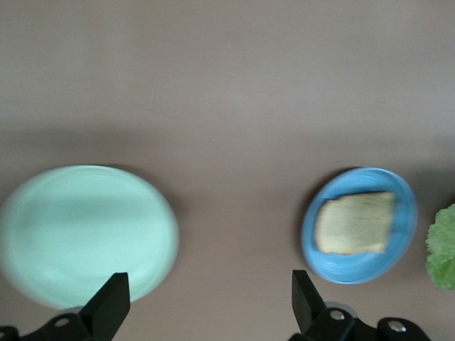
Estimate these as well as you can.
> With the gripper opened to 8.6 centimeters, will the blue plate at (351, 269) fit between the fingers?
No
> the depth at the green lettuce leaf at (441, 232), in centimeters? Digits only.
45.5
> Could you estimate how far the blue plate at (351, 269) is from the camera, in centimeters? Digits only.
46.2
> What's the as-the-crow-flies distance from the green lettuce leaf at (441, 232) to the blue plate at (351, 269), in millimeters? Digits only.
161
